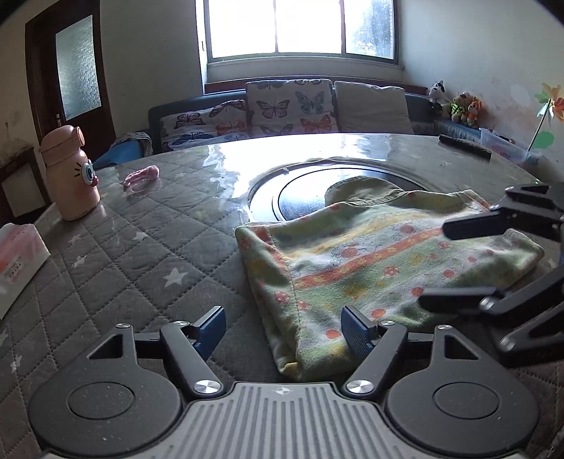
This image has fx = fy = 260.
Q: distance between the pink cartoon bottle seen at column 71, row 173 and the surface at column 175, row 262? Give it in meters.
Answer: 0.265 m
Tell me: the pink cartoon bottle seen at column 71, row 173 or the surface at column 117, row 149, which is nearer the camera?
Answer: the pink cartoon bottle seen at column 71, row 173
Find the depth of the surface at column 68, row 178. Give it in meters.
Answer: 0.291 m
If you measured from the camera, how much farther would the surface at column 350, row 43 be than the surface at column 488, row 267? Give it in meters.
Answer: 1.944 m
Judging from the image, how far is the surface at column 331, row 33 from the surface at column 99, row 279? Give it in meters.
Answer: 3.005 m
What's the z-distance of the surface at column 99, row 279 from the camera? Give it in meters.
Answer: 0.219 m
